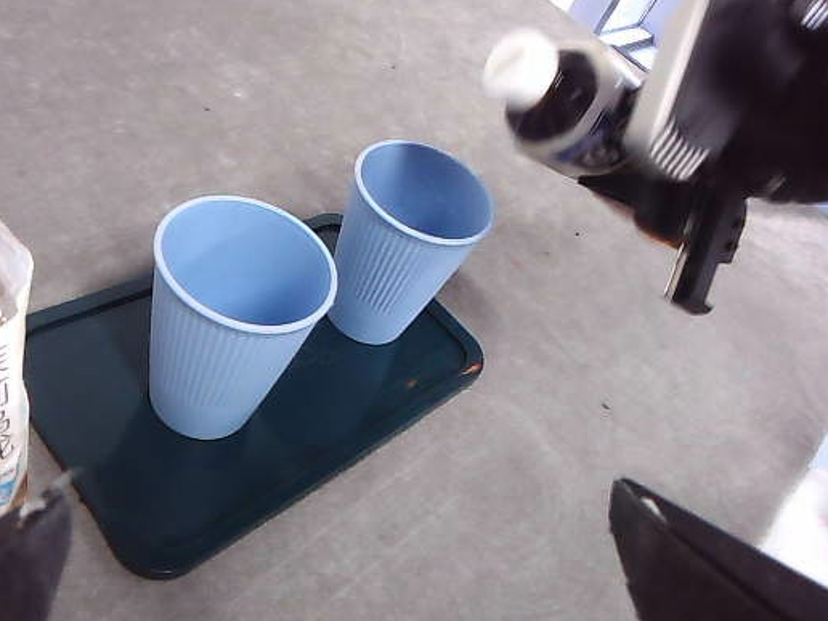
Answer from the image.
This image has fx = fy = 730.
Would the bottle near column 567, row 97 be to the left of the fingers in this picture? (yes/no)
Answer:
No.
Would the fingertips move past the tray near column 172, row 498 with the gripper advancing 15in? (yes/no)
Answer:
Yes.
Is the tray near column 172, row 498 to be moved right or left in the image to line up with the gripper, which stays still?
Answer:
right
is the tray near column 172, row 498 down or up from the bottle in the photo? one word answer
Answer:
down
